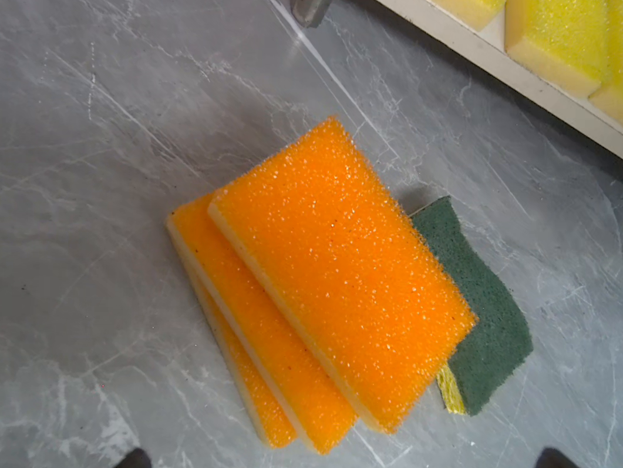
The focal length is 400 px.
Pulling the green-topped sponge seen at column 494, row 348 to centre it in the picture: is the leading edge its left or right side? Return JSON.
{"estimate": "left"}
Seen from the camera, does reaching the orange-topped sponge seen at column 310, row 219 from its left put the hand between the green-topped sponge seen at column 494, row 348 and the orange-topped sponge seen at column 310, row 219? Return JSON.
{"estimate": "no"}
